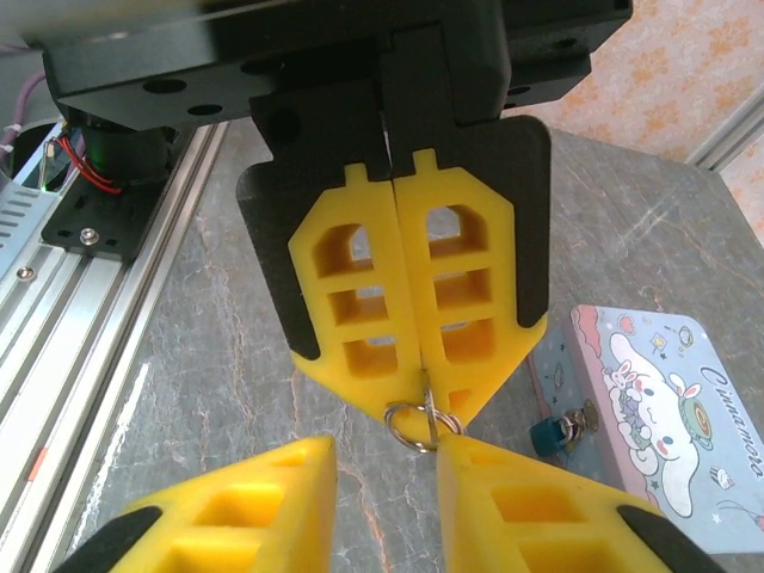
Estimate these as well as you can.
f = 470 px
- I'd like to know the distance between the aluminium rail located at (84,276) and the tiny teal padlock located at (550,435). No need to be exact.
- 38 cm
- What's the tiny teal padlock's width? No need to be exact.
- 2 cm
